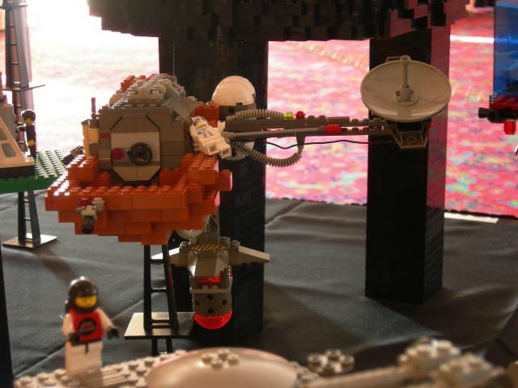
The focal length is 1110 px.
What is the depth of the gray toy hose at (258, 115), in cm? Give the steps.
Opposite edges: (227, 116), (284, 114)
True span ≈ 4.1 cm
Apparent span = √((284 − 227)² + (116 − 114)²) = 57 px
Distance = focal length × true span / apparent span = 1110 × 4.1 / 57 = 79.8 cm
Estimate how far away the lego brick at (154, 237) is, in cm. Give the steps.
Opposite edges: (140, 237), (170, 237)
True span ≈ 1.9 cm
Apparent span = 170 − 140 = 30 px
Distance = focal length × true span / apparent span = 1110 × 1.9 / 30 = 70.3 cm
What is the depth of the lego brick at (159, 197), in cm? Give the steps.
Opposite edges: (132, 196), (187, 196)
True span ≈ 3.4 cm
Apparent span = 187 − 132 = 55 px
Distance = focal length × true span / apparent span = 1110 × 3.4 / 55 = 68.6 cm
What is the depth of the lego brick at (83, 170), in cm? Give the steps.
Opposite edges: (67, 168), (99, 168)
True span ≈ 2.1 cm
Apparent span = 99 − 67 = 32 px
Distance = focal length × true span / apparent span = 1110 × 2.1 / 32 = 72.8 cm
